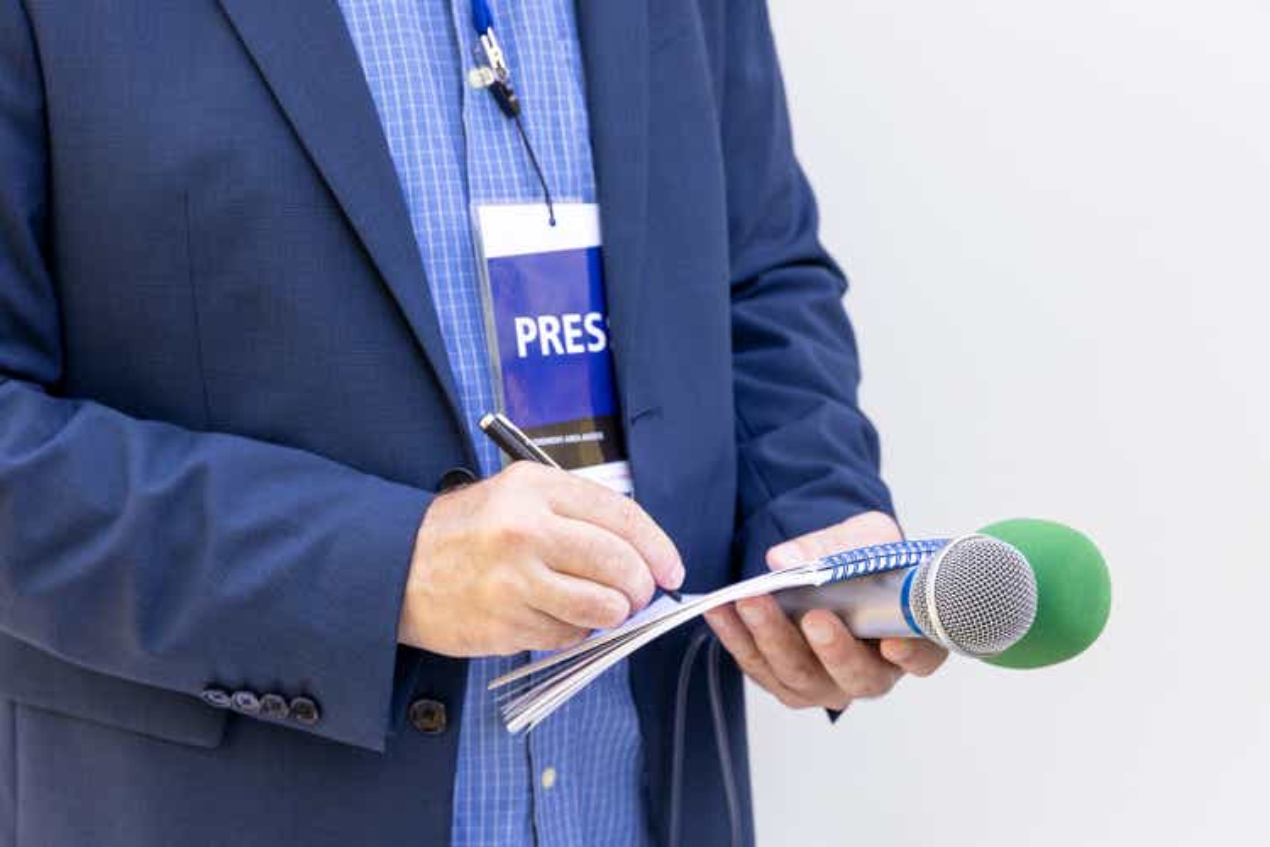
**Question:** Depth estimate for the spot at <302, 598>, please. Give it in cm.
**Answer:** 104.7

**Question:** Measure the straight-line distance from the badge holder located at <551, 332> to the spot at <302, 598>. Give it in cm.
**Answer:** 19.3

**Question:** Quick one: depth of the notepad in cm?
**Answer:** 102.1

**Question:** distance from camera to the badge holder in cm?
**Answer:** 115.8

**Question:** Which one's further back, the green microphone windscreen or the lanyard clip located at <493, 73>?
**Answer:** lanyard clip

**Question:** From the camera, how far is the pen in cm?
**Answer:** 104.2

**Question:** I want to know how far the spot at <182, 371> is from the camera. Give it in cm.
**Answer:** 110.0

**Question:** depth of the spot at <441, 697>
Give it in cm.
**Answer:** 111.4

